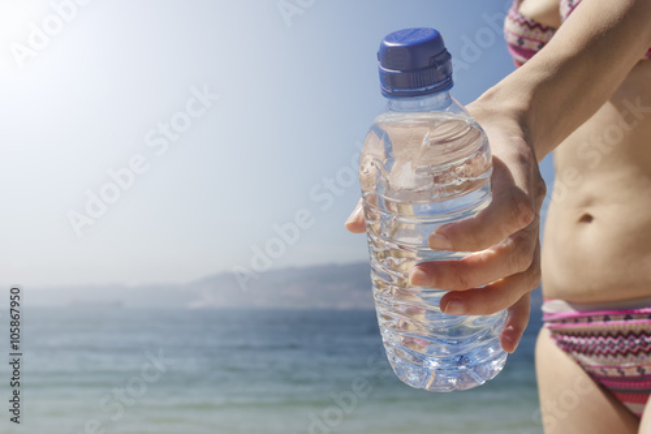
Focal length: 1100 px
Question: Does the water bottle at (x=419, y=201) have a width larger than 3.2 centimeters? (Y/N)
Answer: Y

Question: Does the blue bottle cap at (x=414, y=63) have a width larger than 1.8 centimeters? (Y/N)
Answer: Y

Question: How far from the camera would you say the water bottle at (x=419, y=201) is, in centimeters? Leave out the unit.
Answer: 60.5

